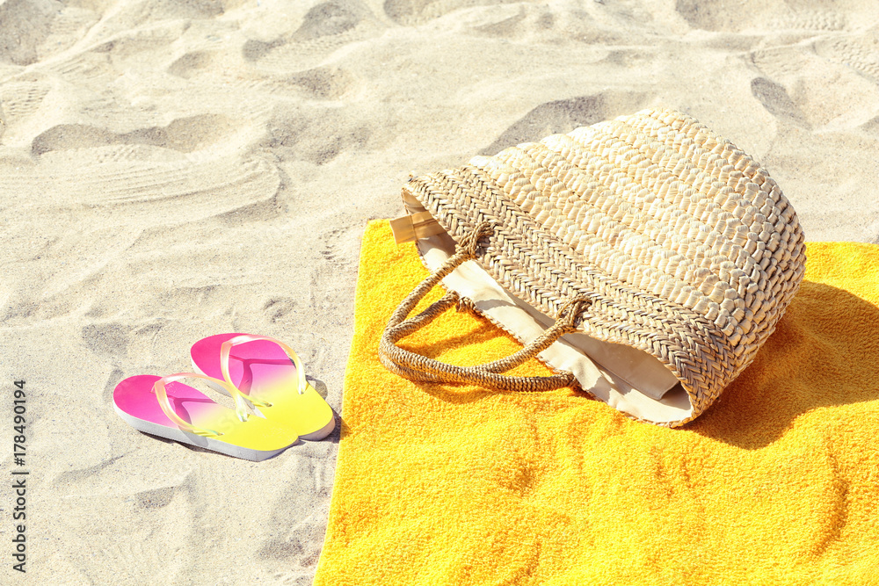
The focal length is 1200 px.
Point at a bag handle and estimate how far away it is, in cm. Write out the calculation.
Location: (477, 372)
Opposite edges: (388, 322), (572, 373)
Size in the image = sqrt((572 - 388)**2 + (373 - 322)**2) = 191 px
Physical size ~ 23.5 cm
Depth = focal length * physical size / size in the image = 1200 * 23.5 / 191 = 147.6 cm
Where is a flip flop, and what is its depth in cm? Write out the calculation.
Location: (197, 416)
Opposite edges: (114, 390), (288, 446)
Size in the image = sqrt((288 - 114)**2 + (446 - 390)**2) = 183 px
Physical size ~ 21.8 cm
Depth = focal length * physical size / size in the image = 1200 * 21.8 / 183 = 143.0 cm
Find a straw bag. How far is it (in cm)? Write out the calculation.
Location: (607, 264)
Opposite edges: (400, 239), (804, 260)
Size in the image = sqrt((804 - 400)**2 + (260 - 239)**2) = 405 px
Physical size ~ 49.1 cm
Depth = focal length * physical size / size in the image = 1200 * 49.1 / 405 = 145.5 cm
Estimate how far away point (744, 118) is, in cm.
199.0
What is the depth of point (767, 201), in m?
1.396
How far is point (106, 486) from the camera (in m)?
1.360
